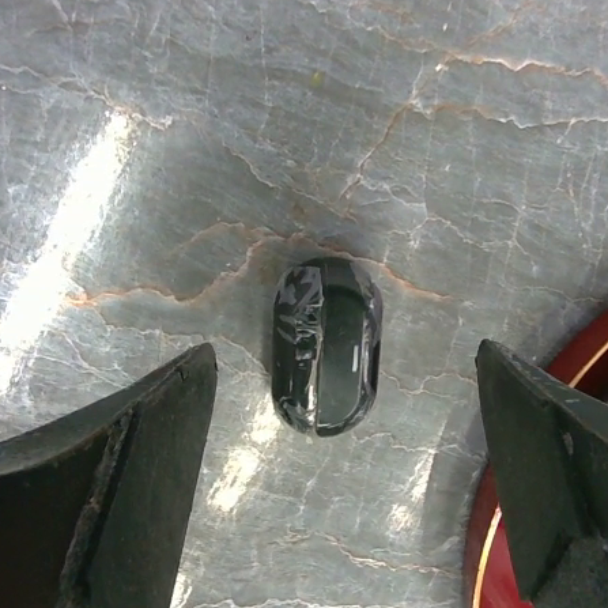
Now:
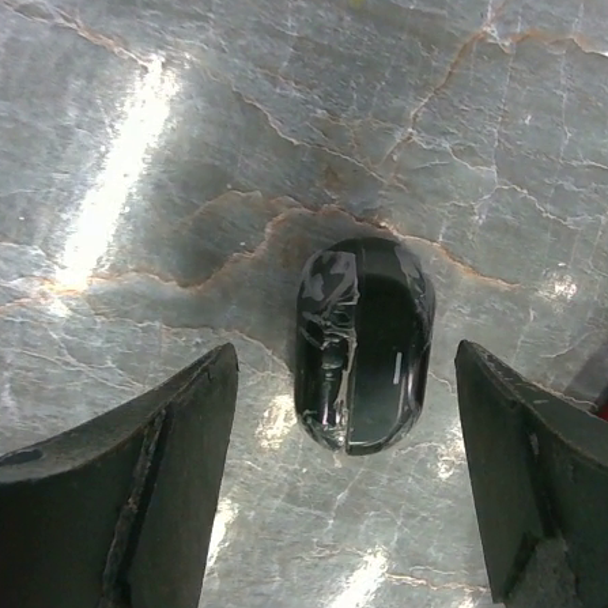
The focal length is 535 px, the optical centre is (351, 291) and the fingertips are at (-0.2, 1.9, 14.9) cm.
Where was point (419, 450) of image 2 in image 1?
[375, 440]
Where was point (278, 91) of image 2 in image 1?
[257, 146]
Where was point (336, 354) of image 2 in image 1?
[307, 347]
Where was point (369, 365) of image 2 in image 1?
[332, 356]
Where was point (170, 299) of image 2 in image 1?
[169, 311]
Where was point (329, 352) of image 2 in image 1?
[301, 346]
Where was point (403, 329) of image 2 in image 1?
[359, 327]
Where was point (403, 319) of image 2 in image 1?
[358, 319]
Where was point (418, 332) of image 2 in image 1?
[370, 329]
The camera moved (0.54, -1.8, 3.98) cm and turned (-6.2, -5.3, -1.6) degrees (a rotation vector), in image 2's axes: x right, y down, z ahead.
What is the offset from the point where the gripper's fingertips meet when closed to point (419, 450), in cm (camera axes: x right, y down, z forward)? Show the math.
In image 1: (375, 440)
Lens distortion: small
Without the rotation = (375, 440) rotated by (6.2, 5.3, 1.6) degrees = (420, 381)
Parallax in y = 381 - 450 = -69 px
Pixels from centre = 381 - 291 = 90 px
Depth = (focal length * move down - pixels from centre * move ahead) / parallax = (535 * (-1.8) - 90 * 3.98) / (-69) = (-963 - 358.2) / (-69) = -1321.2 / (-69) = 19.1 cm
Right of the camera = (x - centre x) * depth / focal length = (419 - 351) * 19.1 / 535 = 2.4 cm
Down from the camera = (y - centre y) * depth / focal length = (450 - 291) * 19.1 / 535 = 5.7 cm
From the fingertips = (right, down, depth) - fingertips = (2.4, 5.7, 19.1) - (-0.2, 1.9, 14.9) = (2.6, 3.8, 4.2) cm
If I closed now, would that point be between the fingertips? no
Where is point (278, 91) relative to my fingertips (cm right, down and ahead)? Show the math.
In image 1: (257, 146)
Lens distortion: small
Without the rotation = (257, 146) rotated by (6.2, 5.3, 1.6) degrees = (310, 82)
Parallax in x = 310 - 278 = 32 px
Pixels from centre = 310 - 351 = -41 px
Depth = (focal length * move right - pixels from centre * move ahead) / parallax = (535 * 0.54 - (-41) * 3.98) / 32 = (288.9 - (-163.18)) / 32 = 452.08 / 32 = 14.1 cm
Right of the camera = (x - centre x) * depth / focal length = (278 - 351) * 14.1 / 535 = -1.9 cm
Down from the camera = (y - centre y) * depth / focal length = (91 - 291) * 14.1 / 535 = -5.3 cm
From the fingertips = (right, down, depth) - fingertips = (-1.9, -5.3, 14.1) - (-0.2, 1.9, 14.9) = (-1.7, -7.2, -0.8) cm
If I closed now, would that point be between the fingertips? no
